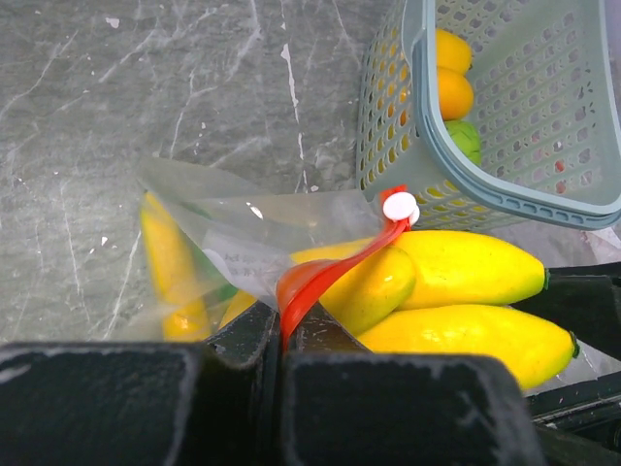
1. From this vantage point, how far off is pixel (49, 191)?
Its depth is about 32.0 cm.
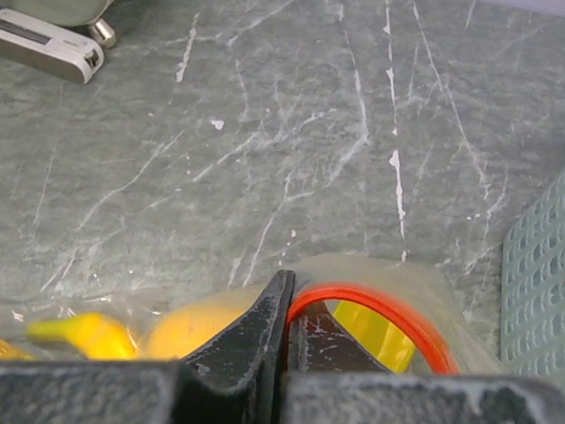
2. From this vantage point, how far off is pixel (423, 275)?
Its depth is about 39.8 cm.
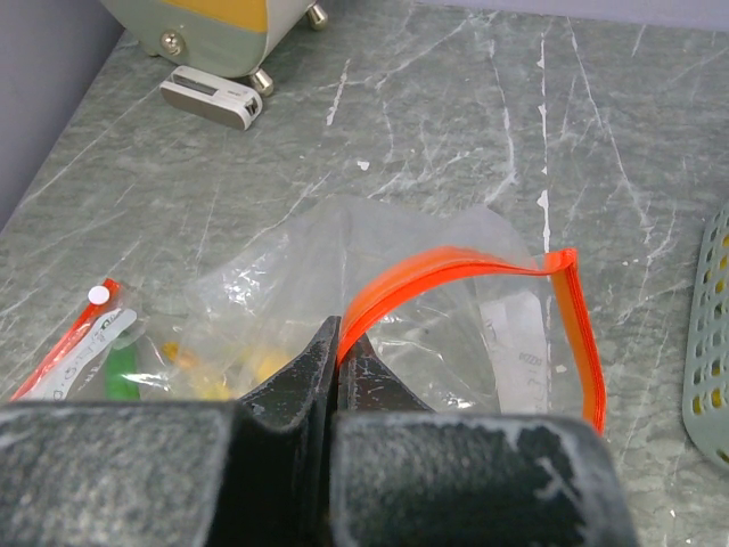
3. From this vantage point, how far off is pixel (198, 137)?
Its depth is about 46.2 cm.
